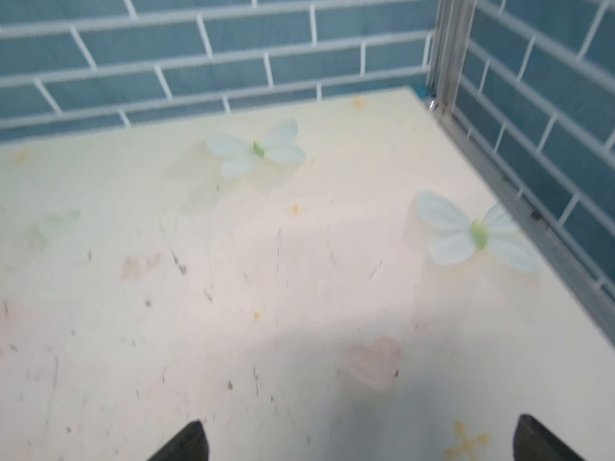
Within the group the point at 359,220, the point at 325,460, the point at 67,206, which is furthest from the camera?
the point at 67,206

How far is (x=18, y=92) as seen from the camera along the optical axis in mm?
420

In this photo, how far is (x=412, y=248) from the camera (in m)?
0.244

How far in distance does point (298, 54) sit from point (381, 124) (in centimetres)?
14.3

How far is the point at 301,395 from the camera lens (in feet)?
0.595

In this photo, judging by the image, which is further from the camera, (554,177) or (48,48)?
(48,48)

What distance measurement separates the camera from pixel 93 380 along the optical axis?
0.684ft

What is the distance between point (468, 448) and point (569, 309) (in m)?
0.123

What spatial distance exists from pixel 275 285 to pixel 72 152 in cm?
30.2

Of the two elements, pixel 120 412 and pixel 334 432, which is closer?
pixel 334 432

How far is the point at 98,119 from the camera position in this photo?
1.468 ft

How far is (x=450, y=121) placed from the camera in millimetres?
443

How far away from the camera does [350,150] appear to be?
0.345 metres

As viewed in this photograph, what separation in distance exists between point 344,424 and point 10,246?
312 millimetres

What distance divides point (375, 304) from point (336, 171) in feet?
0.500

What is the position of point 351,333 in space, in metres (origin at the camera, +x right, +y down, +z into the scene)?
(0.031, 0.066, 0.203)

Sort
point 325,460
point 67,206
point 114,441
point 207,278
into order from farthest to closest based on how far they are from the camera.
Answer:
point 67,206, point 207,278, point 114,441, point 325,460

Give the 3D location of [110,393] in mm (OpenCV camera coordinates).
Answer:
(-118, 94, 201)

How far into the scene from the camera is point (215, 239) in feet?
0.911

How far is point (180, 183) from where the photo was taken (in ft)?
1.106

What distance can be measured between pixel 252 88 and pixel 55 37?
0.648 feet

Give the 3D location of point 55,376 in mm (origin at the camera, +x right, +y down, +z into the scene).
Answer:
(-155, 87, 214)

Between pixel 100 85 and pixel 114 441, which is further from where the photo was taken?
pixel 100 85
